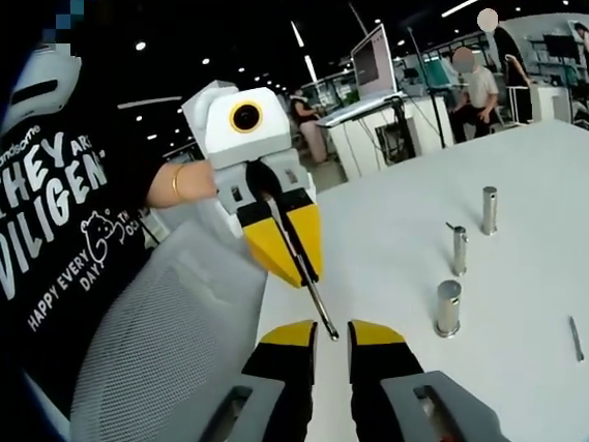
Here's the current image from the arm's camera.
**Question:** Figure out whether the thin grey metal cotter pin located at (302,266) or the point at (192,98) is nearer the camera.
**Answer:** That would be the thin grey metal cotter pin located at (302,266).

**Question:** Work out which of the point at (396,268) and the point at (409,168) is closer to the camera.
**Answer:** The point at (396,268), it seems.

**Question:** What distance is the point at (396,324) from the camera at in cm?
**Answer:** The camera is 19.0 centimeters from the point at (396,324).

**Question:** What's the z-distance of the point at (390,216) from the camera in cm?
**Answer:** Estimated at 35.4 centimeters.

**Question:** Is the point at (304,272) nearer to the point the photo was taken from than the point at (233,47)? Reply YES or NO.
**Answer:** YES.

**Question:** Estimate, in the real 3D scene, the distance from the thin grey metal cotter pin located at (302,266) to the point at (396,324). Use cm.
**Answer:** About 14.3 centimeters.

